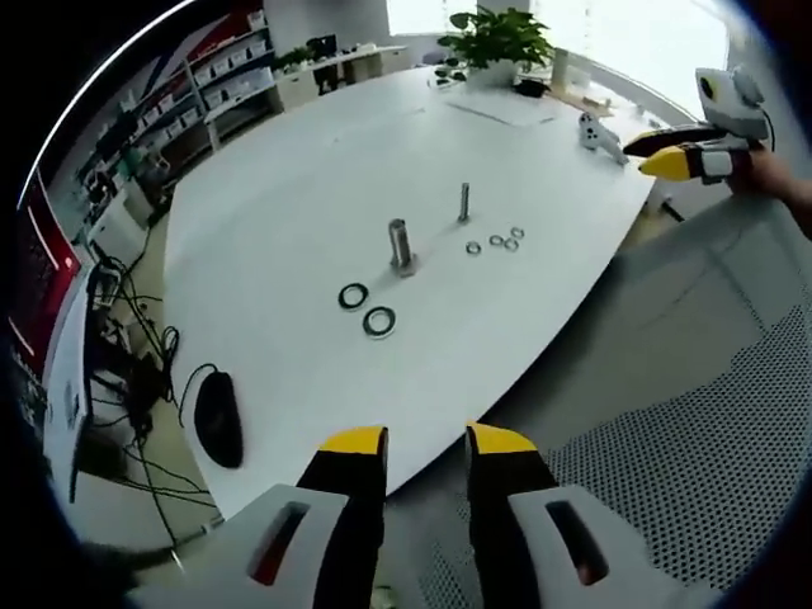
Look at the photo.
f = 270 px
Determine the physical width of the washer @ <373, 311>. I need it in mm. Reply in plain English.
Answer: Best guess: 34 mm.
